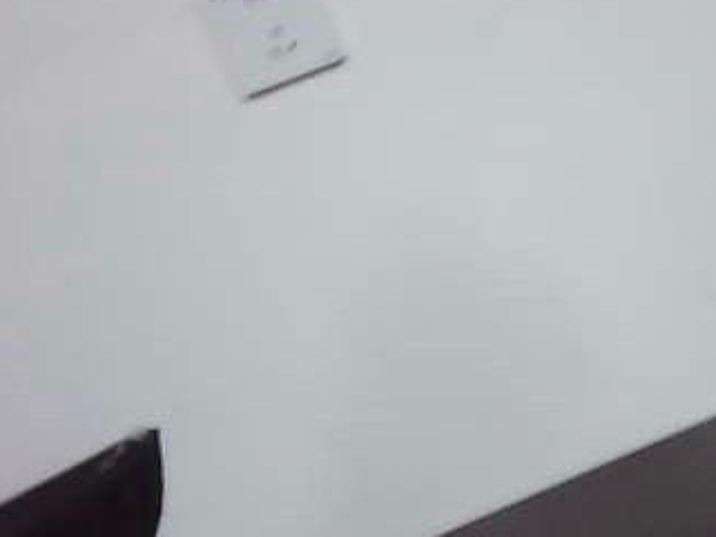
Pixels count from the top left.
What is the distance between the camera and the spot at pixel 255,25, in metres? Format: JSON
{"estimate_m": 0.856}
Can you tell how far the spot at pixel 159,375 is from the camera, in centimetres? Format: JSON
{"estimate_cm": 92.7}
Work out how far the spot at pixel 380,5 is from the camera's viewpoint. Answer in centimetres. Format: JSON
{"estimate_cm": 83.7}
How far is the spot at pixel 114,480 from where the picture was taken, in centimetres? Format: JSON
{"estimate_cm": 12.0}
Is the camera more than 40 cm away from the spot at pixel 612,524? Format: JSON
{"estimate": true}
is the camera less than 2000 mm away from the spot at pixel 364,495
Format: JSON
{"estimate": true}
